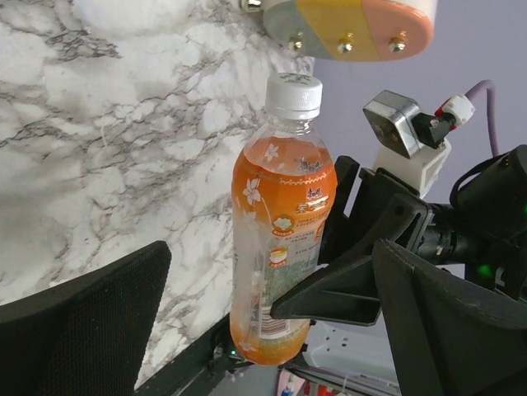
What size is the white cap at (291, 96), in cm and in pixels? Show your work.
Actual size ≈ 2.9 cm
Edges: (267, 93), (321, 100)
Size in the image = √((321 − 267)² + (100 − 93)²) = 54 px
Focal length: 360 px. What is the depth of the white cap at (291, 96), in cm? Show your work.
Depth = focal length × actual size / size in the image = 360 × 2.9 / 54 = 19.3 cm
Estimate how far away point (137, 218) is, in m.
0.384
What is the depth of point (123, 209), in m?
0.363
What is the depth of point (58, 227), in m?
0.299
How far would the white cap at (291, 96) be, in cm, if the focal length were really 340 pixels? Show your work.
Depth = focal length × actual size / size in the image = 340 × 2.9 / 54 = 18.3 cm
